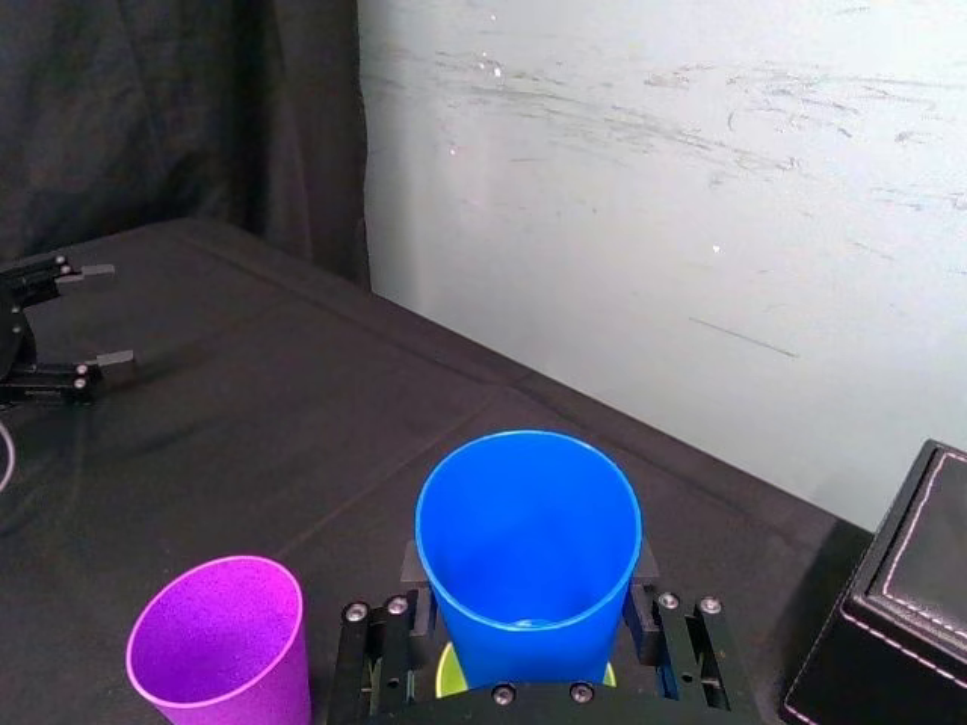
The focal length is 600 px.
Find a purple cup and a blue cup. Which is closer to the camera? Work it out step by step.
Purple cup: pixel (221, 639), depth ≈ 27.0 cm
Blue cup: pixel (529, 552), depth ≈ 19.8 cm
Depths: 19.8 < 27.0
Answer: blue cup
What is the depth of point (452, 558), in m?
0.182
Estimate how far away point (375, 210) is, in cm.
101.2
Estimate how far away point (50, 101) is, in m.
0.639
